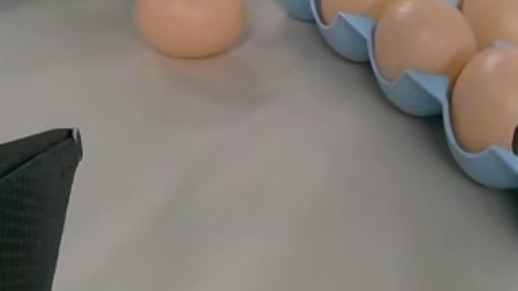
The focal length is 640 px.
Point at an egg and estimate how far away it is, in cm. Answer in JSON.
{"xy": [192, 12], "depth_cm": 28.1}
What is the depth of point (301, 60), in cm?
31.2
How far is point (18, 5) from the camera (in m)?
0.324
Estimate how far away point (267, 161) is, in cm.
25.1
